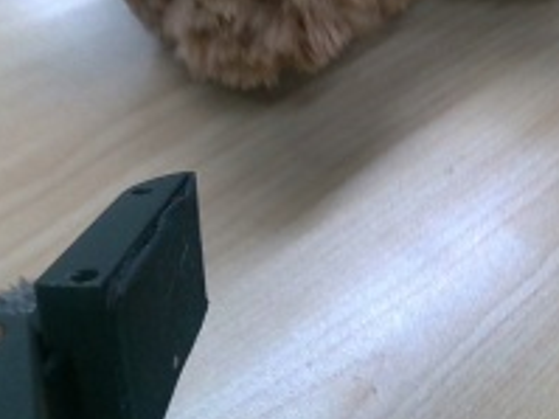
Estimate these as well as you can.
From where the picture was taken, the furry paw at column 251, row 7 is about 207 millimetres away.
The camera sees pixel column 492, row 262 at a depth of 187 millimetres.
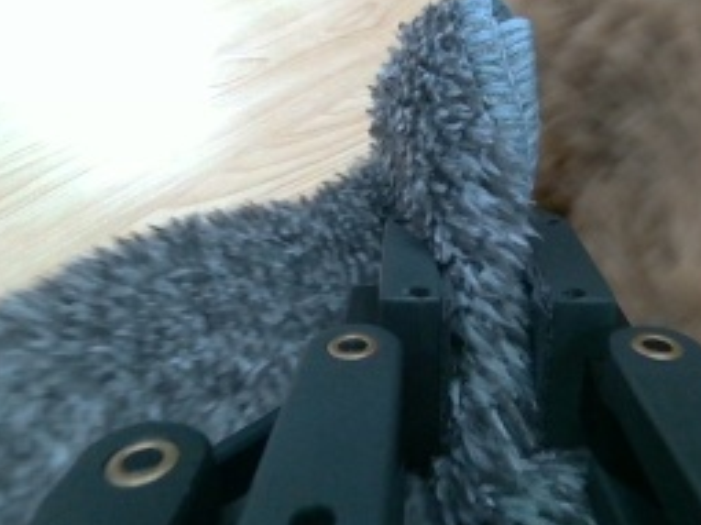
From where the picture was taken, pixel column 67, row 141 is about 282 millimetres away.
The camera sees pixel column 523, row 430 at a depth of 81 millimetres.
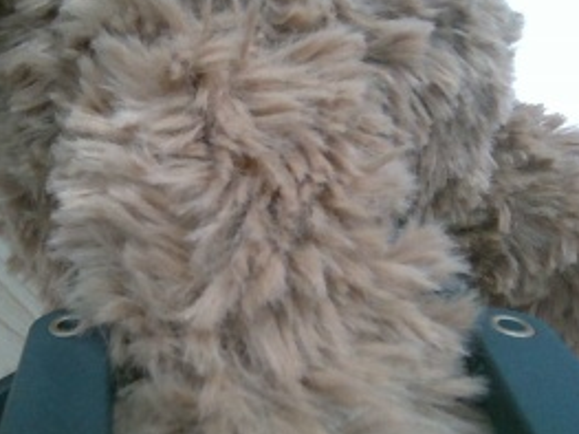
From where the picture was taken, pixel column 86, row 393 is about 58 millimetres away.
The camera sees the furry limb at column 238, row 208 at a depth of 66 millimetres.
